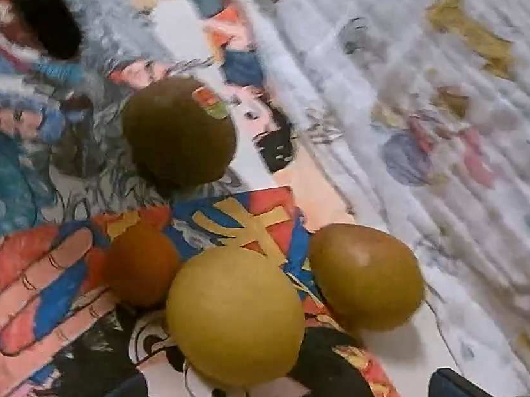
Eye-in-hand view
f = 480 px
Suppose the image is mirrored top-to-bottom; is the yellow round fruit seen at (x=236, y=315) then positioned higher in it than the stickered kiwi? yes
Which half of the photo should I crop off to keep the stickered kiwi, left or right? right
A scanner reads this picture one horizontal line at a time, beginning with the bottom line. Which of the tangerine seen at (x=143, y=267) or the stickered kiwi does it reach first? the tangerine
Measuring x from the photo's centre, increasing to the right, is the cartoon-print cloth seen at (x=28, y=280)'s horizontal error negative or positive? negative
